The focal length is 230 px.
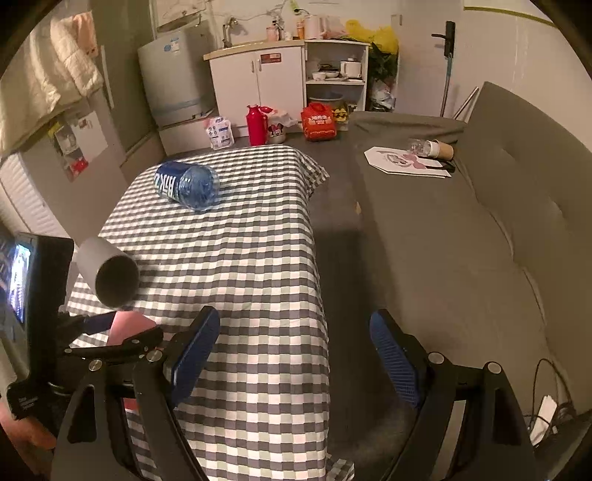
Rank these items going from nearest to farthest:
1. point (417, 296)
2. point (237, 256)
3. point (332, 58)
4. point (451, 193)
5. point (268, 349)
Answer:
point (268, 349)
point (237, 256)
point (417, 296)
point (451, 193)
point (332, 58)

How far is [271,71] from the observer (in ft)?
4.342

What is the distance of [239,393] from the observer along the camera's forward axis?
0.572 feet

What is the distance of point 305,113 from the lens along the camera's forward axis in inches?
58.91

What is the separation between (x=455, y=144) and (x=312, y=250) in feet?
3.221

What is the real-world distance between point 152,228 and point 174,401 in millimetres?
344

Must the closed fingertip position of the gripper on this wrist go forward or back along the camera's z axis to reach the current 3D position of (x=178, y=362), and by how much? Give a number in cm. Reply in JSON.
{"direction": "back", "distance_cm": 6.2}

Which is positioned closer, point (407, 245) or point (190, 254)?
point (190, 254)

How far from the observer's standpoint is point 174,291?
0.248 meters

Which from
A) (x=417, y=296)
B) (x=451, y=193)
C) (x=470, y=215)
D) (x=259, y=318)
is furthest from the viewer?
(x=451, y=193)

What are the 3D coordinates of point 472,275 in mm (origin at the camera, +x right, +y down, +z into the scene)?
(454, 70, 457)

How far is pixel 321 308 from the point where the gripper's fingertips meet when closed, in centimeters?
12.1

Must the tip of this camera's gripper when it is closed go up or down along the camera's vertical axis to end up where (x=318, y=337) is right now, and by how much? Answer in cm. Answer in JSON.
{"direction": "down", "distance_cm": 5.1}

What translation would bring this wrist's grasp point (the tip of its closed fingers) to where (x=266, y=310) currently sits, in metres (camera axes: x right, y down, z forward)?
(-0.031, 0.028, 0.100)

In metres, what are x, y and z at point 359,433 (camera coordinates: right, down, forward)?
(0.174, 0.509, 0.457)

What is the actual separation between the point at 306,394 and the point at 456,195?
819 millimetres

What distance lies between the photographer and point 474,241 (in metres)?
0.525

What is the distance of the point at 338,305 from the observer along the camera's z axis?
738 mm

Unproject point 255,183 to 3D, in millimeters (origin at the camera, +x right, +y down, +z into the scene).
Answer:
(-69, -111, 375)

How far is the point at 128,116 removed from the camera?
1159 millimetres

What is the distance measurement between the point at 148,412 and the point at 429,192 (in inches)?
32.95

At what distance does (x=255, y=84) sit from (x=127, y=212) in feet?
5.179

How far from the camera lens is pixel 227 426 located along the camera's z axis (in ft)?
0.497

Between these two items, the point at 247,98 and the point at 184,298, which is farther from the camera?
the point at 247,98

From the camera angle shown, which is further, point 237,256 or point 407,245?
point 407,245

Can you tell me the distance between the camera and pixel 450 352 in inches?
13.83

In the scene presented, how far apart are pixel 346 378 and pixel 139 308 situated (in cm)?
57.0
